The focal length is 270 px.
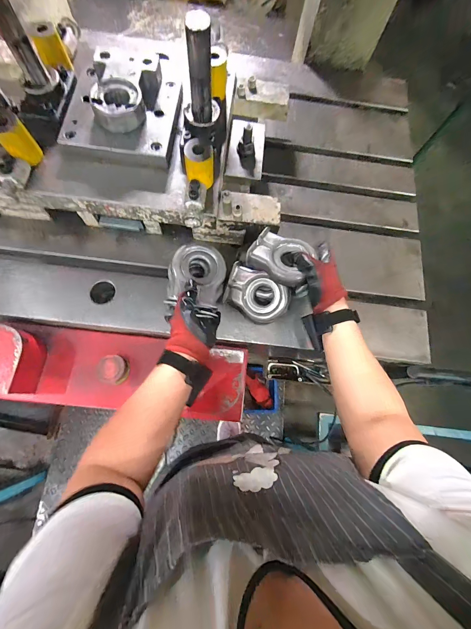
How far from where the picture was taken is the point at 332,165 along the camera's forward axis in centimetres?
68.2

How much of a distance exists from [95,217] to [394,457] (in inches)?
25.71

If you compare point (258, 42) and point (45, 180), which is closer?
point (45, 180)

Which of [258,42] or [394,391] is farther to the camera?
[258,42]

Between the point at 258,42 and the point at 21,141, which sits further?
the point at 258,42

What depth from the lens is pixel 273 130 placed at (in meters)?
0.704

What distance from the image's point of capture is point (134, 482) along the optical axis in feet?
1.019

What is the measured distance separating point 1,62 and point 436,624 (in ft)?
3.512

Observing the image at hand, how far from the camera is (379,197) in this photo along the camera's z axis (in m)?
0.689

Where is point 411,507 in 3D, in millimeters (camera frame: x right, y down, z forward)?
(140, 153, 218)

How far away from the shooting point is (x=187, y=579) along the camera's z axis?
0.568 ft

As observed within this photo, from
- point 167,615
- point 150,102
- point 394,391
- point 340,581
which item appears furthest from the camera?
point 150,102

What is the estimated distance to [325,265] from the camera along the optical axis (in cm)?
47.8

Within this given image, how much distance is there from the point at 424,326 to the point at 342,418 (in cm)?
34.8

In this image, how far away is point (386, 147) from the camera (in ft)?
2.325

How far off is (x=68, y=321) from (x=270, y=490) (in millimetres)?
483

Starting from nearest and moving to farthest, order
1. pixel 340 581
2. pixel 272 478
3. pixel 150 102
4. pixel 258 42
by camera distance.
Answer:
pixel 340 581 → pixel 272 478 → pixel 150 102 → pixel 258 42

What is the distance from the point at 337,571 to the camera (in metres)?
0.181

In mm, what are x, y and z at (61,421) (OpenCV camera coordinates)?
(-863, 529, 1352)

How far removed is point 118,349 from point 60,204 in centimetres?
31.2

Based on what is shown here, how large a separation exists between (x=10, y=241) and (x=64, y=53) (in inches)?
15.73

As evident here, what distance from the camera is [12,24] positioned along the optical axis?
1.453 feet

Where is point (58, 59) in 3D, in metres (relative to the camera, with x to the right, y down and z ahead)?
(-0.360, -0.516, 0.554)
